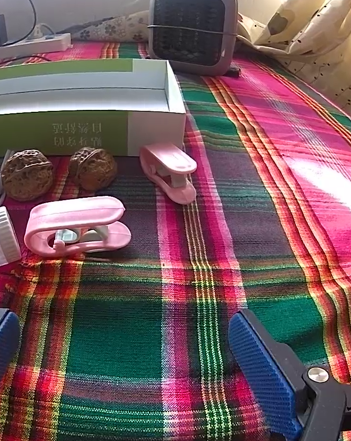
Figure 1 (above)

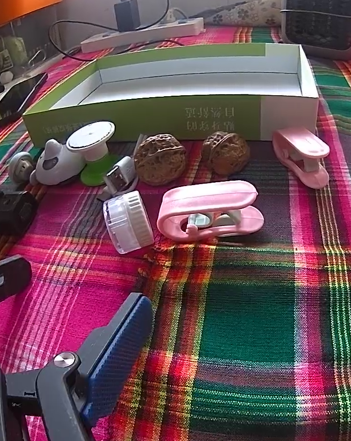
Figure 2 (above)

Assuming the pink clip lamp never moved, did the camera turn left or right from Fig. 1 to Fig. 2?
Left.
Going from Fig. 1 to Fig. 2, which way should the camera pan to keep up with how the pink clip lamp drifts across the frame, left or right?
Right.
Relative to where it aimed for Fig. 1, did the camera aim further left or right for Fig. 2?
Left.
